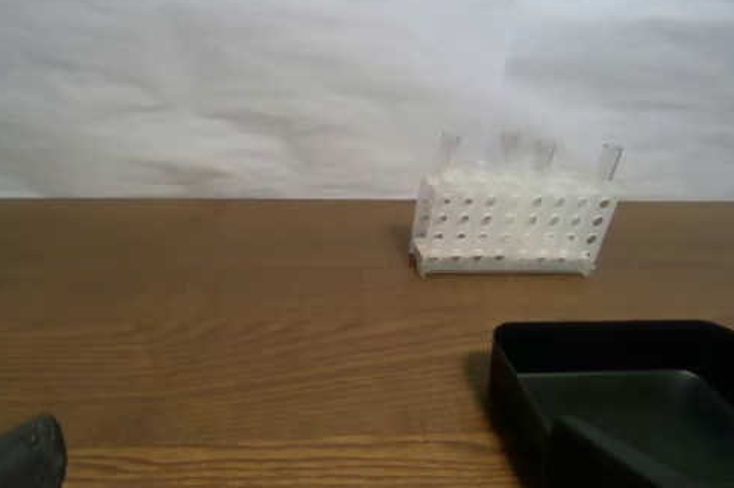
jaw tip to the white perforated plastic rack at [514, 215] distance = 16.0 inches.
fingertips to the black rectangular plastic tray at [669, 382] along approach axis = 8.7 inches.
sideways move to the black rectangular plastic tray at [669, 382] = 10.5 inches right.
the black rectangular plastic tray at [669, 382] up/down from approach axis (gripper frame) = 6.4 inches down.
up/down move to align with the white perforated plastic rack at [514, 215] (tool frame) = 3.3 inches down.
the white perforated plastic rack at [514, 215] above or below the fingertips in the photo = Above.
